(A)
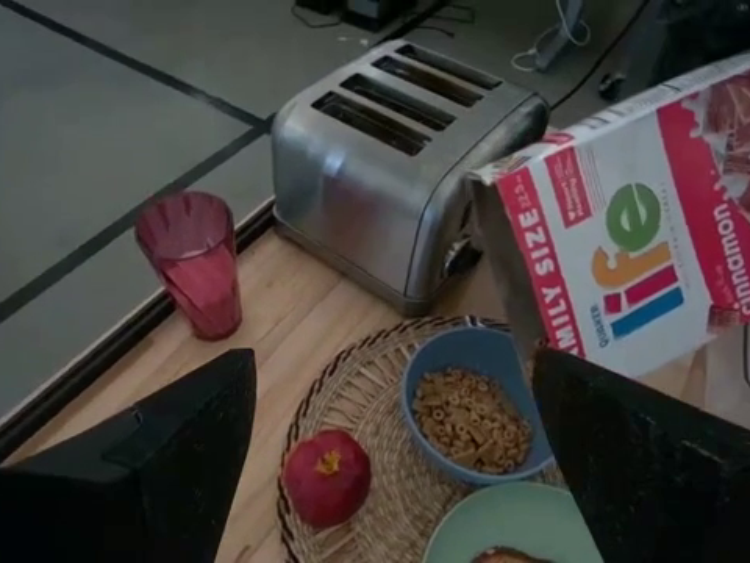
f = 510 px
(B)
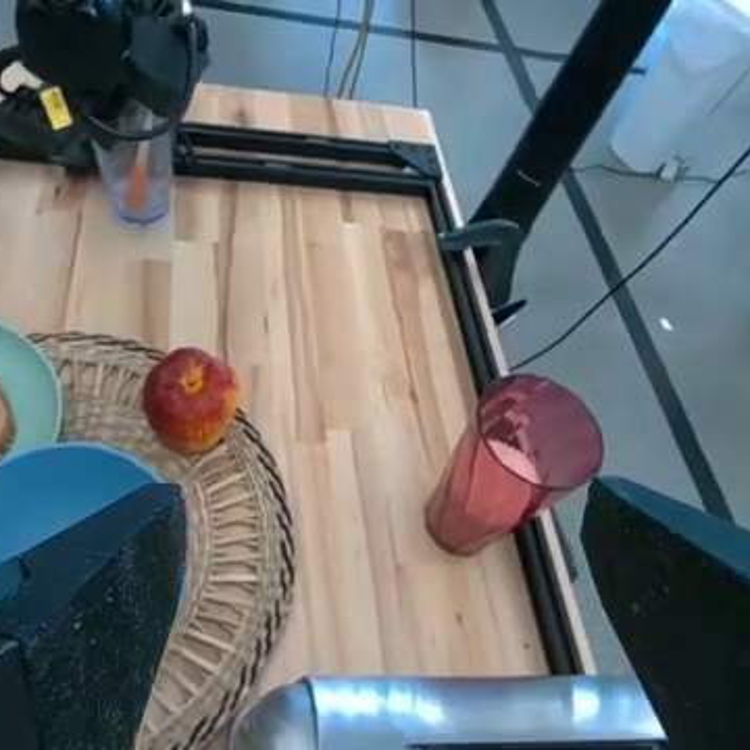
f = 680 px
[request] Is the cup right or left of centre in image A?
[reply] left
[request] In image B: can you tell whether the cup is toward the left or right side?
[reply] right
